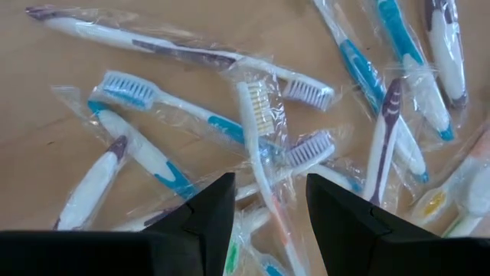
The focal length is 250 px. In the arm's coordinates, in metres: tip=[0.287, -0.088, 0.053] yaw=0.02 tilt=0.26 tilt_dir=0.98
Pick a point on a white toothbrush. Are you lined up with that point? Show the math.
White toothbrush: at (387, 123)
Where the gripper would land: (255, 165)
Error right in the picture: about 0.085 m
Error up in the picture: about 0.023 m
Picture right, in the arm's axes = (cos(yaw), sin(yaw)) = (cos(0.02), sin(0.02)) = (1.000, 0.020)
Picture up, in the arm's axes = (-sin(yaw), cos(yaw)) = (-0.020, 1.000)
Move = error right * picture right + error up * picture up = 0.085 * (1.000, 0.020) + 0.023 * (-0.020, 1.000) = (0.085, 0.025) m
New position = tip + move = (0.287, -0.088) + (0.085, 0.025) = (0.372, -0.063) m
Distance to move = sqrt(0.085^2 + 0.025^2) = 0.089 m
Lined up (within 0.02 m)? 0.089 >= 0.02, so no
